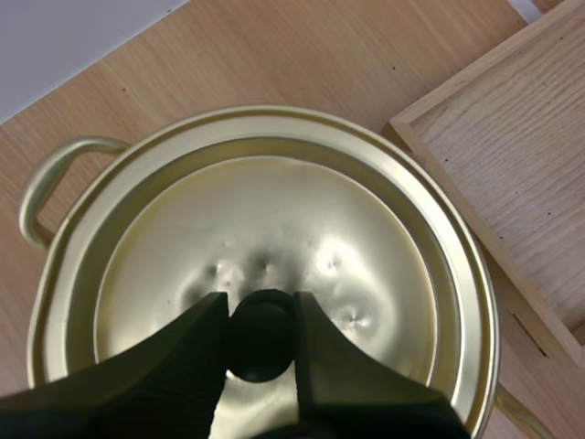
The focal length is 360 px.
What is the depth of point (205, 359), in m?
0.102
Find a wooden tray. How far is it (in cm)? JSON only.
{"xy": [498, 133], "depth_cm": 20.9}
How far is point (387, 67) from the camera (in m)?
0.225
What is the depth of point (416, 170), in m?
0.142
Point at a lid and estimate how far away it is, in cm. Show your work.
Location: (244, 200)
Opposite edges: (57, 233), (489, 283)
Size in pixels = sqrt((489 - 57)^2 + (283 - 233)^2) = 435 px
Real size ≈ 16.6 cm
Depth = focal length * real size / size in pixels = 360 * 16.6 / 435 = 13.7 cm
